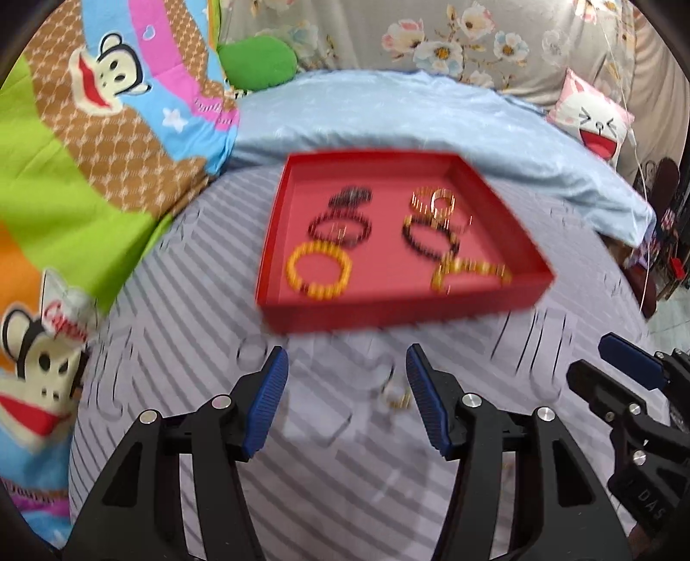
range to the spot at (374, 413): 6.6 in.
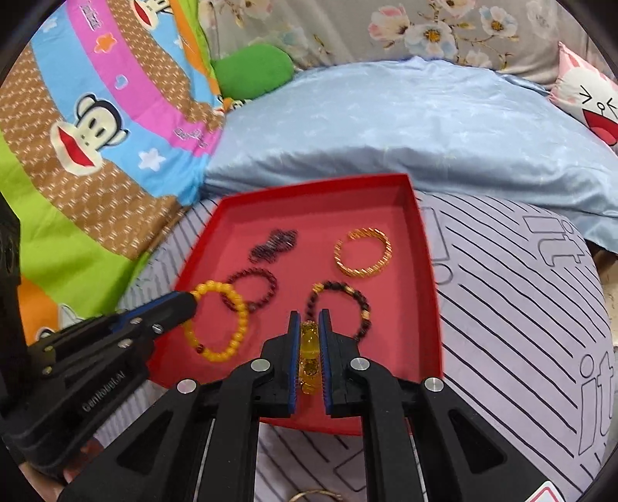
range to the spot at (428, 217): 9.8 in.
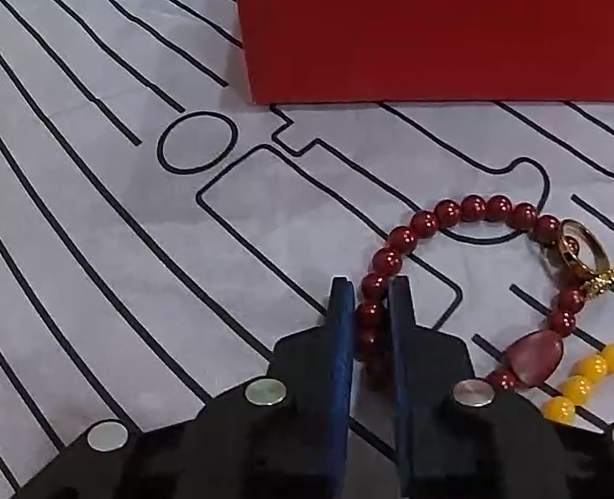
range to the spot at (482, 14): 5.0 in.
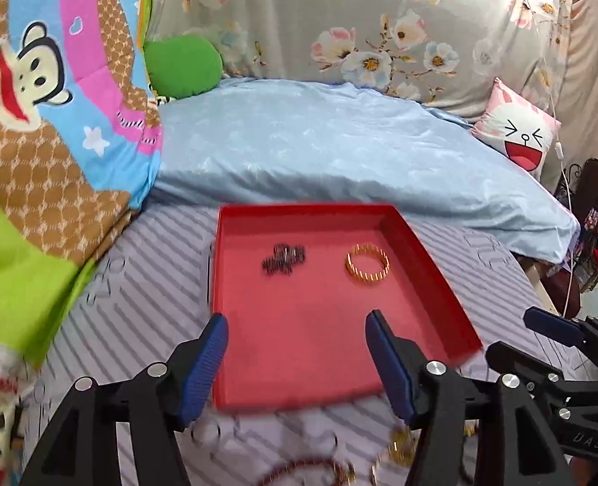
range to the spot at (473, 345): 8.3 in.
